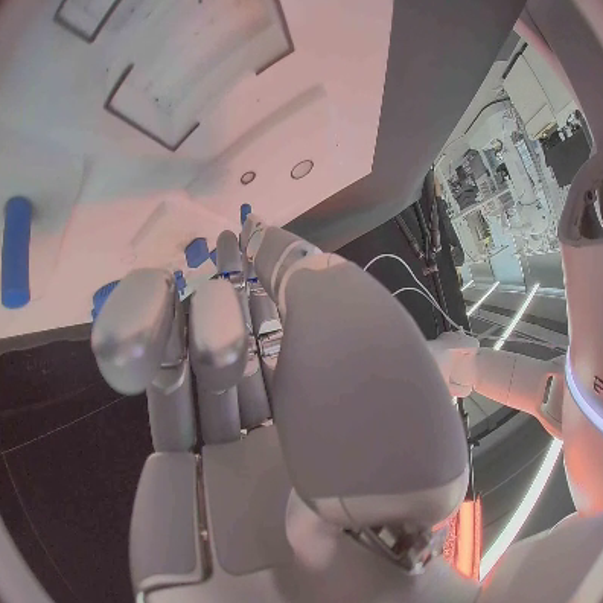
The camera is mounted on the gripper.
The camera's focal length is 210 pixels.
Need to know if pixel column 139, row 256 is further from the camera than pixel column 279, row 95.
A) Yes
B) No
A

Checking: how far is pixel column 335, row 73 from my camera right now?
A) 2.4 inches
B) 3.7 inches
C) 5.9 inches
B

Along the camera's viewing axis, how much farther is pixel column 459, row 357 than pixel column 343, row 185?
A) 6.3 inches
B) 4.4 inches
B

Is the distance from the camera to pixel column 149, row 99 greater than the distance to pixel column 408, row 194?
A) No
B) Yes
A

